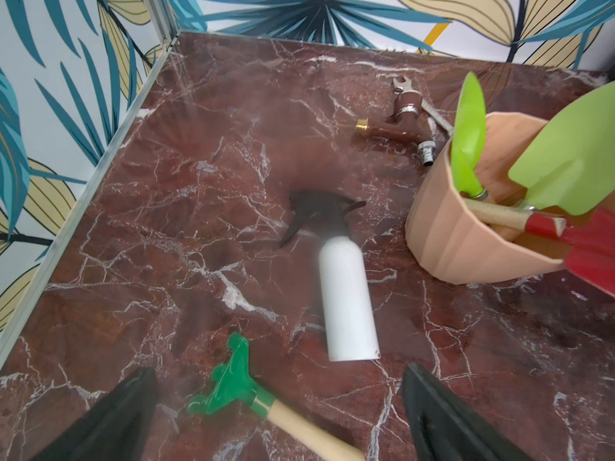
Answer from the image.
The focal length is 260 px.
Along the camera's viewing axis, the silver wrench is 16 inches out.
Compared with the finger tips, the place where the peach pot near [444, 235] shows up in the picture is higher.
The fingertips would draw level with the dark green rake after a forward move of 4 inches.
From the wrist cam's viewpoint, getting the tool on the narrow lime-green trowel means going up.
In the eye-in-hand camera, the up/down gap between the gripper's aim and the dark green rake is 6 inches down.
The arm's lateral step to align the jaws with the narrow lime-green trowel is 7 inches to the right.
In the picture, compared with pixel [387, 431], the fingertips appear higher.
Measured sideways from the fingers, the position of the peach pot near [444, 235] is 6 inches to the right.
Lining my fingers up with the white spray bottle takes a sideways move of 3 inches to the right.
